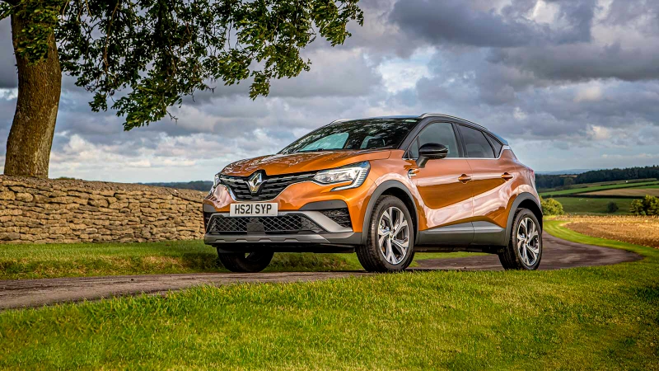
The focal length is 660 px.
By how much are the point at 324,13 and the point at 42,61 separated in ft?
26.0

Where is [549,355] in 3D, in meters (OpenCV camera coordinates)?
(2.08, 1.61, 6.23)

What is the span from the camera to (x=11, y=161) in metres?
18.3

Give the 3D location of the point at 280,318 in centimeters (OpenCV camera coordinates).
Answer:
(-43, 117, 580)

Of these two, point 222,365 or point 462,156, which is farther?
point 462,156

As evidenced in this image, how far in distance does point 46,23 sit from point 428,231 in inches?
483

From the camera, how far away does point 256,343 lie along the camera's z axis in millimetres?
5172

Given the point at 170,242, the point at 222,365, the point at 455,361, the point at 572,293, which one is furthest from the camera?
the point at 170,242

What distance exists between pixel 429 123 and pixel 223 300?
460 cm

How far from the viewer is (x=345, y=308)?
6.35 m

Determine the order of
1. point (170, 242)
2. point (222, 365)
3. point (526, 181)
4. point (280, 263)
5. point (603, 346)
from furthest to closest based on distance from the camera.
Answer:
point (170, 242), point (280, 263), point (526, 181), point (603, 346), point (222, 365)

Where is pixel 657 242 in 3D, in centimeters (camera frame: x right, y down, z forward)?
(2384, 416, 4791)

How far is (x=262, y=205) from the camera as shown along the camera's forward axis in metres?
8.05

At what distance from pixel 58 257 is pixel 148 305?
328 inches

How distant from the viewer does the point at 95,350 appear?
15.6 feet

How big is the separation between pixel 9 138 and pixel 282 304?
1501 cm

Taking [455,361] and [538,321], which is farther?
[538,321]

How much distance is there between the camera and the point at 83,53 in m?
21.4

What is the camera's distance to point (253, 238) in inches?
322

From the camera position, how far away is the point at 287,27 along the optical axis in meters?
19.0

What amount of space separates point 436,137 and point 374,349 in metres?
4.86

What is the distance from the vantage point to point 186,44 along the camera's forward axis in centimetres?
2183

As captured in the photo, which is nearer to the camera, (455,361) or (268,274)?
(455,361)
